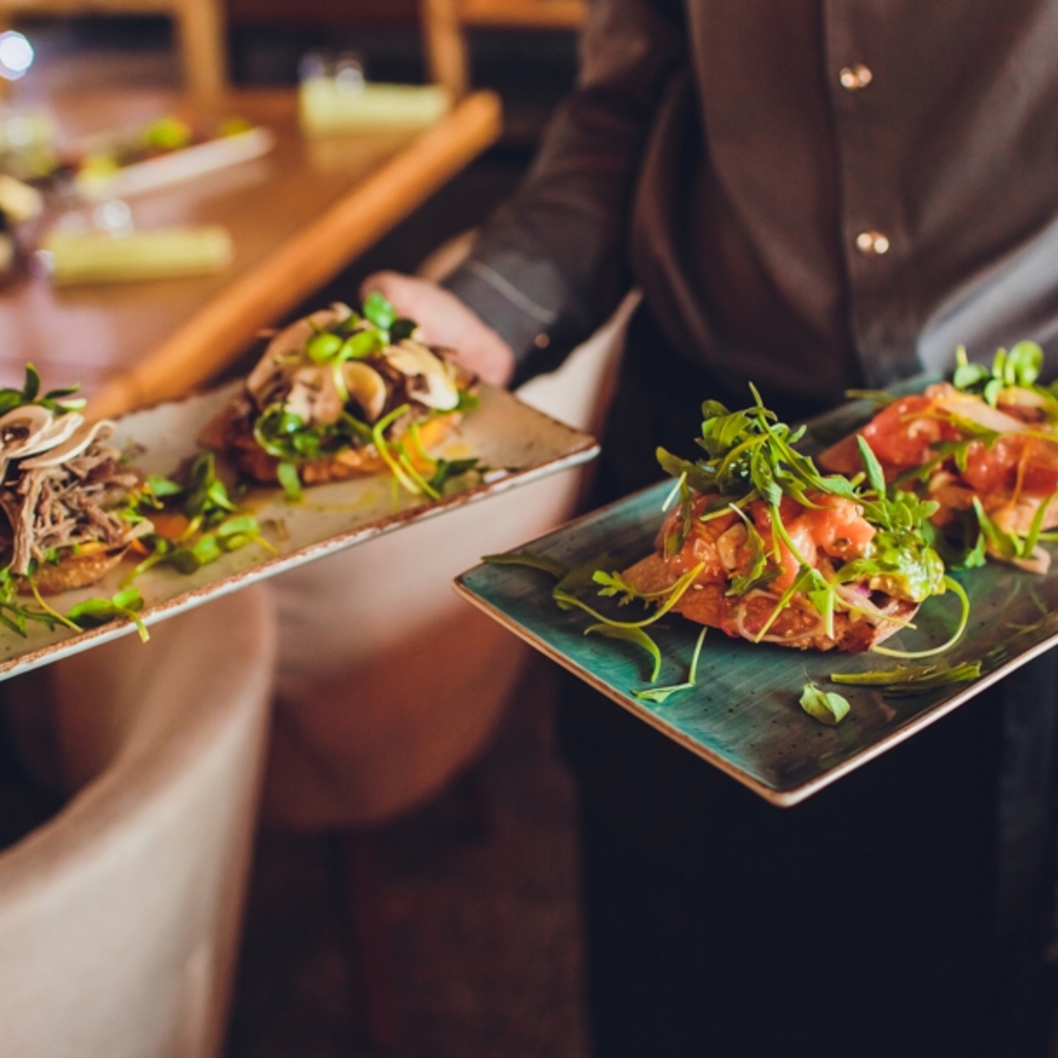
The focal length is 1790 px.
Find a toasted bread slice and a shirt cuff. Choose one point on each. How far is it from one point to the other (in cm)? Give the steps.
Toasted bread slice: pixel (764, 606), depth ≈ 79.8 cm
Shirt cuff: pixel (510, 300), depth ≈ 105.3 cm
Difference across the image ≈ 20.5 cm
Depth difference = 105.3 - 79.8 = 25.5 cm
Total distance = sqrt(difference across the image^2 + depth difference^2) = sqrt(20.5^2 + 25.5^2) = 32.7 cm
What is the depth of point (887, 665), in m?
0.786
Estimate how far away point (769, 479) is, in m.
0.792
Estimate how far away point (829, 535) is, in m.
0.801
